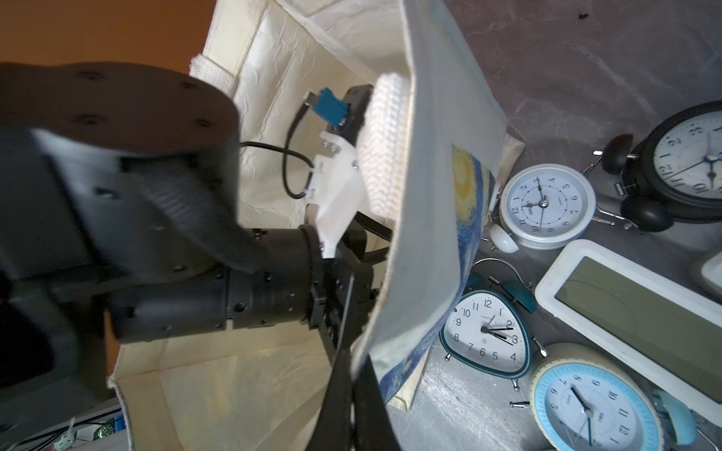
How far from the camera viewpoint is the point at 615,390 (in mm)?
210

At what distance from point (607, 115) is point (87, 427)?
0.990 metres

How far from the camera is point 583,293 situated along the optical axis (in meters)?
0.227

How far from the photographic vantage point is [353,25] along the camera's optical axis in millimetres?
178

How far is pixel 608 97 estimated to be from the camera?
0.896 feet

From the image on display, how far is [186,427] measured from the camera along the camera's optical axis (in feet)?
0.676

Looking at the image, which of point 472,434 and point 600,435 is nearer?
point 600,435

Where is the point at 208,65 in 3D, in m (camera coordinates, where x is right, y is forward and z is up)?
(-0.112, 0.196, 0.112)

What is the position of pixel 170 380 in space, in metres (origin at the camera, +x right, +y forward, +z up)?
(-0.158, 0.217, -0.128)

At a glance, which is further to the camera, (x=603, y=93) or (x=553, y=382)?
(x=603, y=93)

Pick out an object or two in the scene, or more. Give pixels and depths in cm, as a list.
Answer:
- teal triangular twin-bell clock (487, 335): 26.7 cm
- white rectangular digital clock (640, 312): 20.6 cm

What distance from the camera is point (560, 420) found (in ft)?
0.741

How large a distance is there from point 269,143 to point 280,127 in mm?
17

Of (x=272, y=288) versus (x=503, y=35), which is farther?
(x=503, y=35)

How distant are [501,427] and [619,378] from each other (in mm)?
137

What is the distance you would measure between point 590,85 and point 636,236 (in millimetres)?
160

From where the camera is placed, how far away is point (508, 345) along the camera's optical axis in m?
0.253

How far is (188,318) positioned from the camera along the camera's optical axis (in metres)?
0.128
